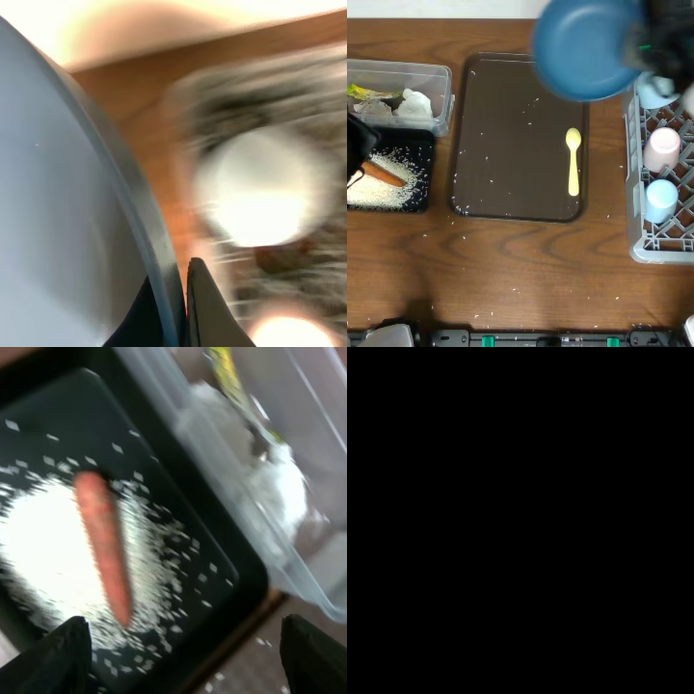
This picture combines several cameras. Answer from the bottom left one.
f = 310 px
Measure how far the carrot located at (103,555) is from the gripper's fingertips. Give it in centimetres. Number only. 16.8
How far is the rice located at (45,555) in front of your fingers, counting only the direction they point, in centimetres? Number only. 14.6
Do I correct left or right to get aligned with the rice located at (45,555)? left
